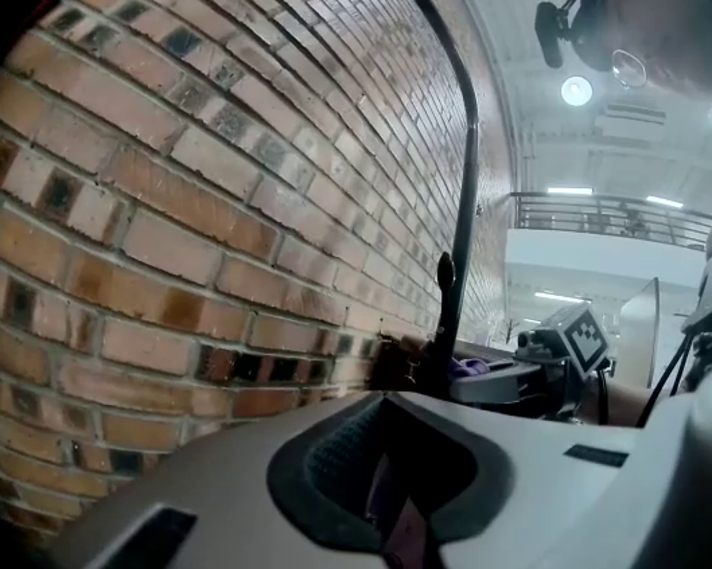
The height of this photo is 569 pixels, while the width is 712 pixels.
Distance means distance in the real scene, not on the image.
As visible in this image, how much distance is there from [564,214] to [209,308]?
493.9 centimetres

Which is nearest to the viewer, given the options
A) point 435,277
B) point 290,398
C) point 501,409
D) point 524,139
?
point 501,409

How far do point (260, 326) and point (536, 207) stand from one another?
15.608 ft

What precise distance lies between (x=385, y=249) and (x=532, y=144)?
19.055ft

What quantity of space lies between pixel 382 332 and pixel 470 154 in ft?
1.454

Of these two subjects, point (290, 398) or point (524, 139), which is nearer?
point (290, 398)

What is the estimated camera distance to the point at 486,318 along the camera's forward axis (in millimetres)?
1962

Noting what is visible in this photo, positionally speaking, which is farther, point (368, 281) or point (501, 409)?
point (368, 281)

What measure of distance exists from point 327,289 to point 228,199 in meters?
0.218

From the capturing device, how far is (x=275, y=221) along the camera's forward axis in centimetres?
29.6

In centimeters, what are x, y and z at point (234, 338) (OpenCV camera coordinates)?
(-17.5, 7.5, 27.1)

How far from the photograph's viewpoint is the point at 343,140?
358mm

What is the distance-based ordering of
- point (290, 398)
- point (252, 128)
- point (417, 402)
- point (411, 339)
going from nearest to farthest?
point (417, 402), point (252, 128), point (290, 398), point (411, 339)

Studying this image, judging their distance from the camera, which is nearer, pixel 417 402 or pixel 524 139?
pixel 417 402

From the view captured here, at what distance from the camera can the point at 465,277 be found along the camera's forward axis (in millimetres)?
225

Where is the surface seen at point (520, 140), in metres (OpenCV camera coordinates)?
(3.697, -3.475, 3.267)

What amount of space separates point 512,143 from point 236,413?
6037 mm

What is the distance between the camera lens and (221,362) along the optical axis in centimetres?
25.7

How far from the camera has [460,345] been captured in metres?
0.618

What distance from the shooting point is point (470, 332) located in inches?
54.70

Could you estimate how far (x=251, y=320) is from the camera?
11.27 inches

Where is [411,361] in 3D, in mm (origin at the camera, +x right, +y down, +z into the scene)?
(118, 168, 414)

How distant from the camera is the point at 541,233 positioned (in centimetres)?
257.8
